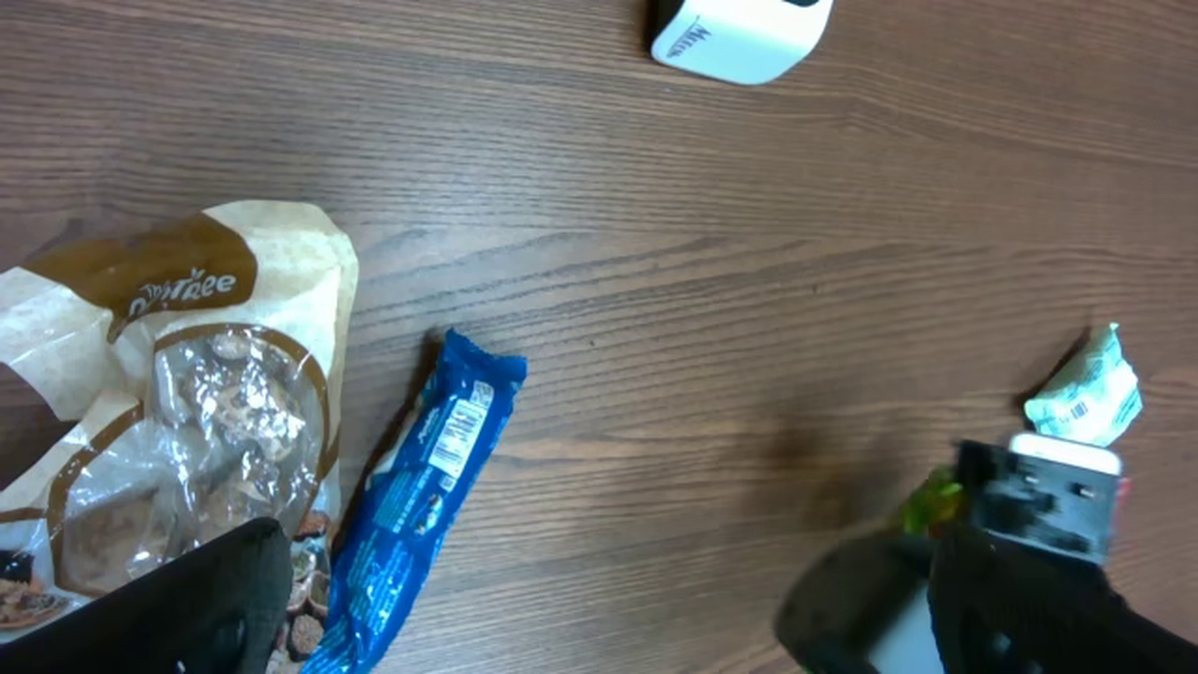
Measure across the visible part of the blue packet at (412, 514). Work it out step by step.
Physical size: about 4.4 cm
Edges: (366, 490), (446, 532)
Apparent size = sqrt((446 - 366)^2 + (532 - 490)^2) = 90 px
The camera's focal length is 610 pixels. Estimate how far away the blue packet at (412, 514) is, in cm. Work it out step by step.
Distance from the camera = focal length * physical size / apparent size = 610 * 4.4 / 90 = 29.8 cm
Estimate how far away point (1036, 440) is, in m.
0.275
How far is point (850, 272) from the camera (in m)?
0.439
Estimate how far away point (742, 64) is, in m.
0.363
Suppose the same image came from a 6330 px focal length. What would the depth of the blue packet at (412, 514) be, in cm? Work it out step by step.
Distance from the camera = focal length * physical size / apparent size = 6330 * 4.4 / 90 = 309.5 cm
